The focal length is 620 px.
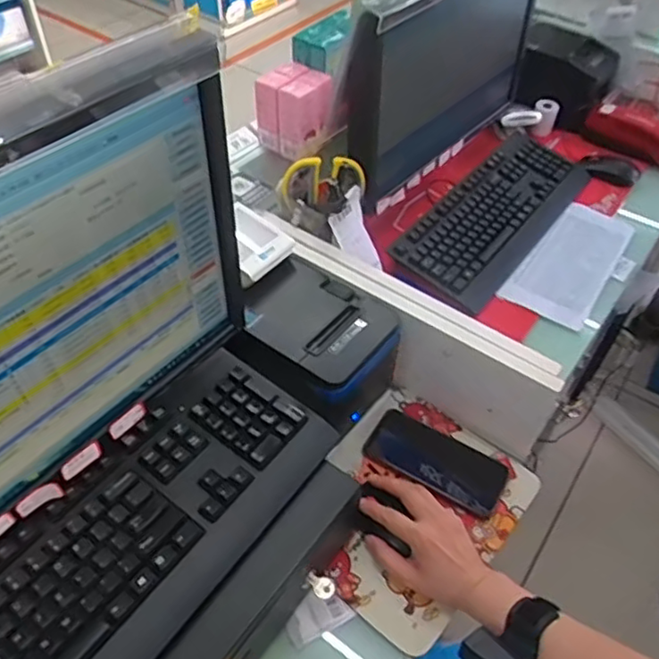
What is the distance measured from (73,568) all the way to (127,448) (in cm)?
11.2

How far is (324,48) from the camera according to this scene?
2.764 feet

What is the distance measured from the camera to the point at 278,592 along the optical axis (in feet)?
1.947

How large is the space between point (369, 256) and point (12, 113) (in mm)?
543

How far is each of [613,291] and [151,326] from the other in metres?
0.730

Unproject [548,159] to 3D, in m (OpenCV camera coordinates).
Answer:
(0.387, -0.300, 1.094)

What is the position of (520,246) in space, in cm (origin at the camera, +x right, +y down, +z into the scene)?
(29.6, -13.0, 96.2)

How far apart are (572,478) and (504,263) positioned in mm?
1001

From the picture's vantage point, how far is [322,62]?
857mm

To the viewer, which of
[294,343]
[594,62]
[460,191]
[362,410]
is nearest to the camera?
[294,343]

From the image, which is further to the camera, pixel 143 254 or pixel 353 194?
pixel 353 194

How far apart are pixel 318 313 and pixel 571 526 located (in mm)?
1448

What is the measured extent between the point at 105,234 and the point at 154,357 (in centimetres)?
14.8

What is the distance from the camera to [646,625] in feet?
6.081

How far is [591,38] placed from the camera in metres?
1.155

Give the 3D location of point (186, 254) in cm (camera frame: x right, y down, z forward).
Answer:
(-11.9, -6.2, 51.5)

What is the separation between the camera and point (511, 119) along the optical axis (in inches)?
44.76

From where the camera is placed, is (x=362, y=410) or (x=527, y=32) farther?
(x=527, y=32)

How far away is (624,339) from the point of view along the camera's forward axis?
1440 millimetres

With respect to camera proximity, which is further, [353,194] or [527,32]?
[527,32]

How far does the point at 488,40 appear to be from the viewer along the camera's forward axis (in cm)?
104.9

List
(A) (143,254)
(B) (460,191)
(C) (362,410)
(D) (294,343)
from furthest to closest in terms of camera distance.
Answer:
(B) (460,191)
(C) (362,410)
(D) (294,343)
(A) (143,254)

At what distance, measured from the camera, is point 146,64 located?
387 millimetres
